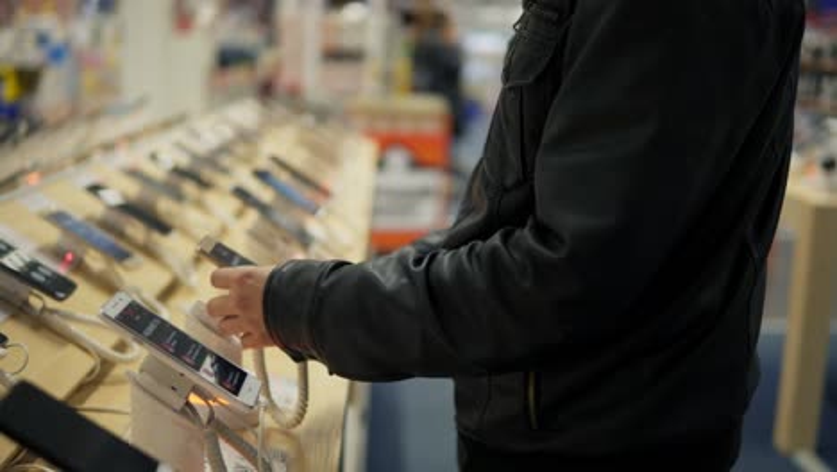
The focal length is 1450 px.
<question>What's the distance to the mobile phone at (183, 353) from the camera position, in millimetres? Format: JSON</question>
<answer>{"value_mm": 1083}</answer>
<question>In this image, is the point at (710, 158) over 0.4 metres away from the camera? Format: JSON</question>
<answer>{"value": true}</answer>
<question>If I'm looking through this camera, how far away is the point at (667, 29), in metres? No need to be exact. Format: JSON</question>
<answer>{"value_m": 0.98}</answer>
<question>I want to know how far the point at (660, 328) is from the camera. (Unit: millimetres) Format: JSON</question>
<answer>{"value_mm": 1055}</answer>
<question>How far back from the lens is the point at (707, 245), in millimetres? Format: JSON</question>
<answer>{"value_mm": 1052}</answer>
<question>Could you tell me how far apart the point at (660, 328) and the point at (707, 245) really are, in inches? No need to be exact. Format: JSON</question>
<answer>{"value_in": 3}</answer>
